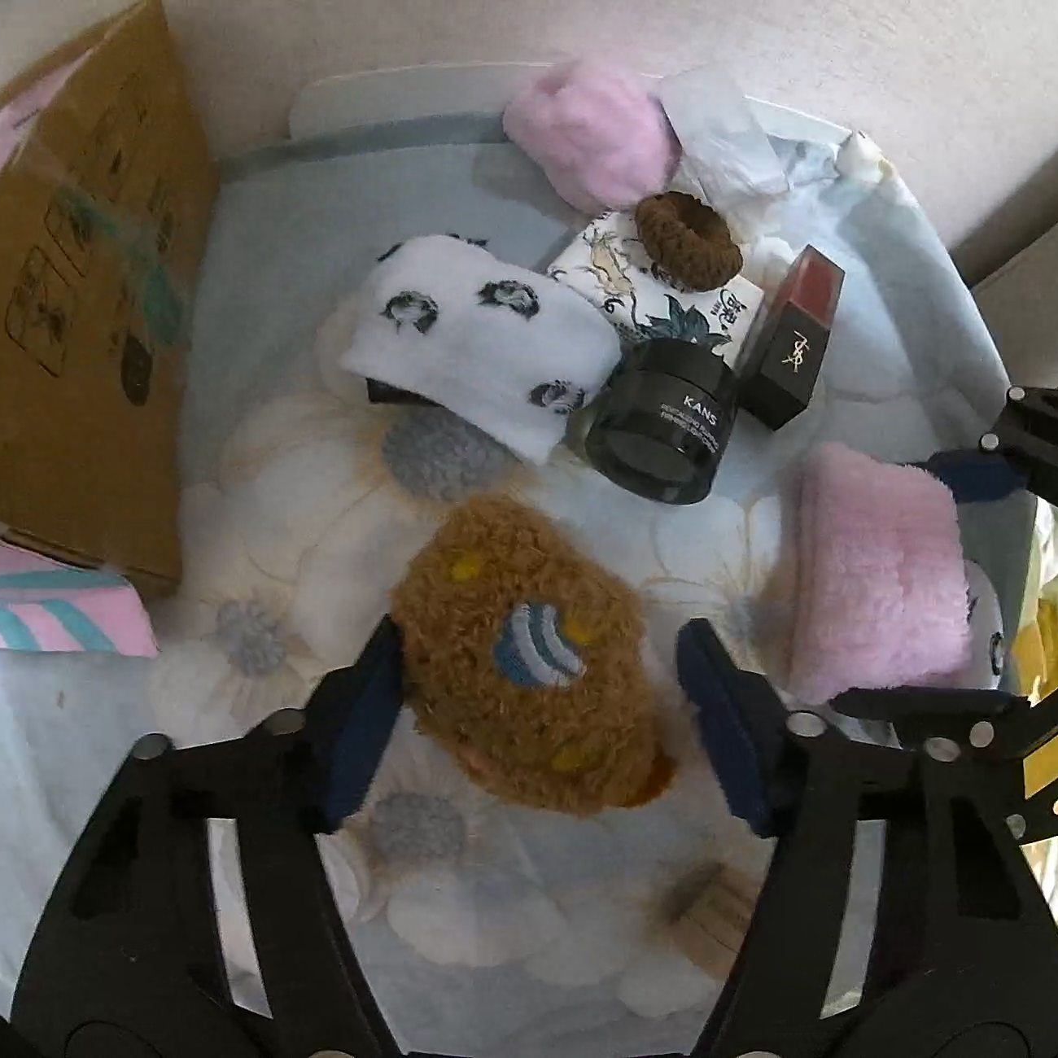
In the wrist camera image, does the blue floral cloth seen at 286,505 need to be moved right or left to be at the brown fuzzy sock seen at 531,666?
right

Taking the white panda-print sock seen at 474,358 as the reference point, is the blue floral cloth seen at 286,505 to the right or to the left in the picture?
left

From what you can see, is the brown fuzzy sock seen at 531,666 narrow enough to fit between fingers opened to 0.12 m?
yes

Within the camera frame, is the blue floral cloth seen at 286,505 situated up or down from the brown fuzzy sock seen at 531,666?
up

